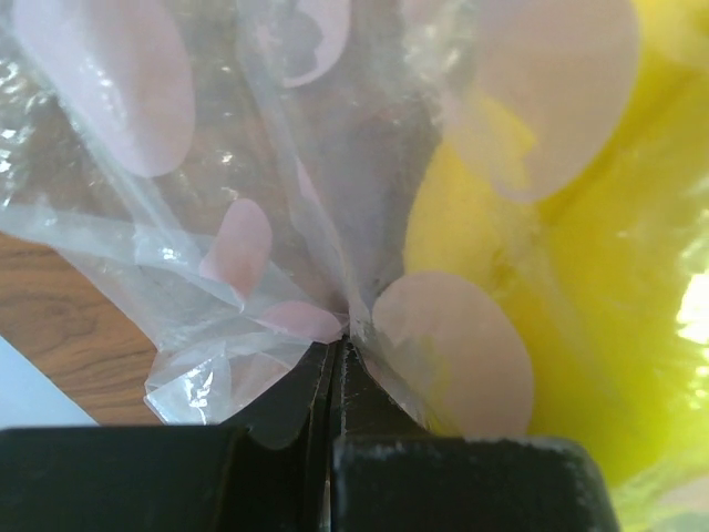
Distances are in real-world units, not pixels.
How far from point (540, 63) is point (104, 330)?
18.4 cm

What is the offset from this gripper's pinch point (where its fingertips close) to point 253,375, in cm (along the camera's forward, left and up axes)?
(0.8, 3.1, -1.4)

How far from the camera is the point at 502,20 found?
3.72 inches

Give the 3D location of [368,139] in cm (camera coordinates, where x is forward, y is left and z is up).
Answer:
(11.8, -0.2, 3.6)

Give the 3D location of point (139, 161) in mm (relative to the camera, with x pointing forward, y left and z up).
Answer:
(132, 69, 33)

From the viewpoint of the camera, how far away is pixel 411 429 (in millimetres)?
76

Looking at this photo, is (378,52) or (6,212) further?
(6,212)

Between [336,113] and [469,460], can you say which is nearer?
[469,460]

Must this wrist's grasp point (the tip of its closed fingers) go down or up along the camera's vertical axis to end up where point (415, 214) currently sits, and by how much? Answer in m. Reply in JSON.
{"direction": "up", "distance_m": 0.040}

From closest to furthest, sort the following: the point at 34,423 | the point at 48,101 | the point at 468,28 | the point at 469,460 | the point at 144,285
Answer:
1. the point at 469,460
2. the point at 468,28
3. the point at 48,101
4. the point at 144,285
5. the point at 34,423

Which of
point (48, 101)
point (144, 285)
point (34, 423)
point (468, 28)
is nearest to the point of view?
point (468, 28)

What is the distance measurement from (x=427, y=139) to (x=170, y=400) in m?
0.15

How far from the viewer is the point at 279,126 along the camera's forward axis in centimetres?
12.2

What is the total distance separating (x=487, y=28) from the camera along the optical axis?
0.316 ft

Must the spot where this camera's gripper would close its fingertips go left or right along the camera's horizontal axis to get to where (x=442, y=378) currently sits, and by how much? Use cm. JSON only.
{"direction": "right", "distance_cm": 3.1}

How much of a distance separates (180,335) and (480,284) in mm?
117

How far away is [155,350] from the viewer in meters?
0.18

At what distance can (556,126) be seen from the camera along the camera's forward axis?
0.10 metres

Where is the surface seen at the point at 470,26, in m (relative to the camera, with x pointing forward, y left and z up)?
(0.098, -0.025, 0.056)

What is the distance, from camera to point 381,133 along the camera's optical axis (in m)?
0.12

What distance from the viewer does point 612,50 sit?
89mm

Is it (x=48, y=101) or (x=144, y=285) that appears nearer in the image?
(x=48, y=101)

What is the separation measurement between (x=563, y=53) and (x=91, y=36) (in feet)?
0.39

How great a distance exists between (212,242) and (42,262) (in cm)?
7.3

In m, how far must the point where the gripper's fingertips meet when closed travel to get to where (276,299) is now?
0.03

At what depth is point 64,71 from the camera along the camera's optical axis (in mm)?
121

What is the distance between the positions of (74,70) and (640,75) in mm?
142
